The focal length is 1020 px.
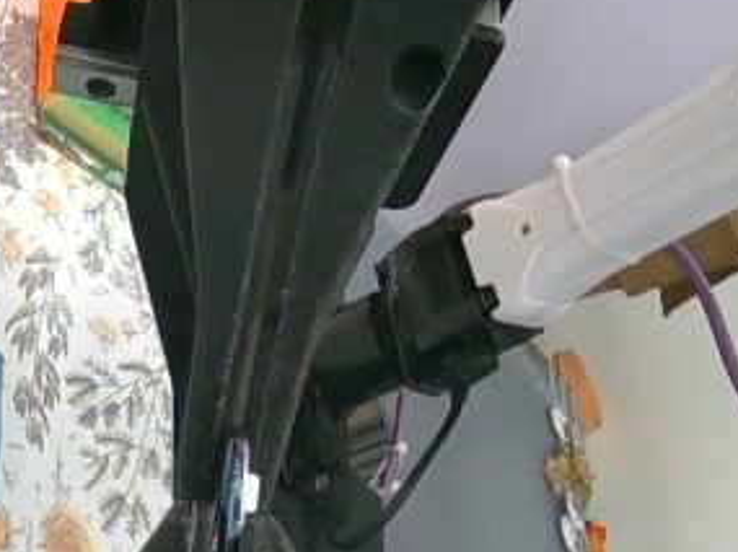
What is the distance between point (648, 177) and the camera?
1.666ft

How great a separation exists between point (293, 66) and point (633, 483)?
2.724 meters

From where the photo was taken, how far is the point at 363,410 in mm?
697

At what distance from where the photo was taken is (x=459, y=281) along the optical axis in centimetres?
56.6

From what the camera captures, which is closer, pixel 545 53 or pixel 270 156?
pixel 270 156

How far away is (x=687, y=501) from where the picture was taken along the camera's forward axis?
2.629 meters

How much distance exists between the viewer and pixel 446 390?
0.598 metres

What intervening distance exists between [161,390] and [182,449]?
0.354 meters

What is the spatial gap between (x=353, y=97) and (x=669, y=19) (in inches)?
28.10

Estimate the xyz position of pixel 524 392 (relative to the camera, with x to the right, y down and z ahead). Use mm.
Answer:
(153, 119, 1039)

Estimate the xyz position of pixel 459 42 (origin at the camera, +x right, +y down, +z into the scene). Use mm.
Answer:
(12, -31, 146)

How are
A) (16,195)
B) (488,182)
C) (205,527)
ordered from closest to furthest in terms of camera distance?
(205,527) → (16,195) → (488,182)

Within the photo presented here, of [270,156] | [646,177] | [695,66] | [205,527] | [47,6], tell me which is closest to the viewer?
[205,527]

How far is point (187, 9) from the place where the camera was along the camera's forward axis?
0.139 meters

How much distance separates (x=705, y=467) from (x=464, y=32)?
269.8 cm

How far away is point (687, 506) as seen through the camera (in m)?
2.624

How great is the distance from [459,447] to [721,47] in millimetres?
356

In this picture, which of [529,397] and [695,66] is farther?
[529,397]

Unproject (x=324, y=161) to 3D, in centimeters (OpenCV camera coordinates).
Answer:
(-0.7, -1.6, 15.0)

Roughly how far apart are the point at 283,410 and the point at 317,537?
0.435m

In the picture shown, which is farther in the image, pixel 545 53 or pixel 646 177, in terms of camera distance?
pixel 545 53

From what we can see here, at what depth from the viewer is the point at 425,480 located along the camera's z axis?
742 millimetres

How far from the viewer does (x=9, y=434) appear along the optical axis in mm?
397
